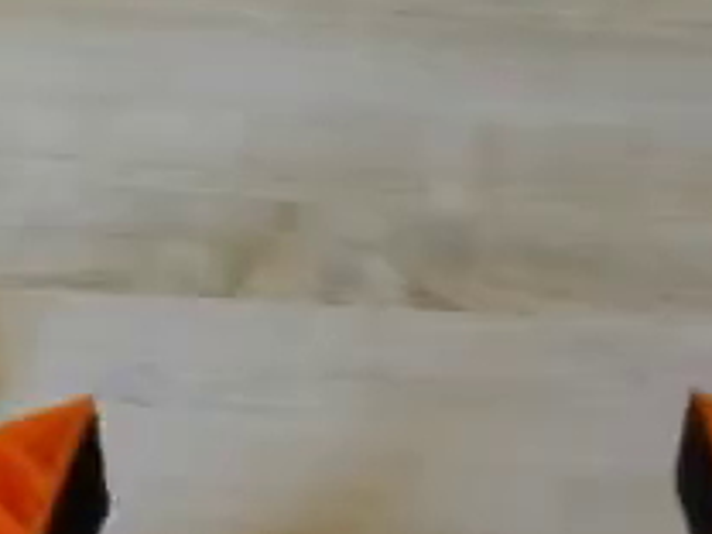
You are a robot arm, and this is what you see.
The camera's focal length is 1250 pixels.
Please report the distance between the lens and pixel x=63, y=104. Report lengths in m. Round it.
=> About 0.53 metres.
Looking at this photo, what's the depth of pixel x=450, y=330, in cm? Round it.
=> About 47 centimetres.
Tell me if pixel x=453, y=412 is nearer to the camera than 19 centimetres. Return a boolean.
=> False
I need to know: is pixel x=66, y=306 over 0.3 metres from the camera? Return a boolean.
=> True
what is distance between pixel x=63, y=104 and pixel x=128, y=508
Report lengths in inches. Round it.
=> About 7 inches.
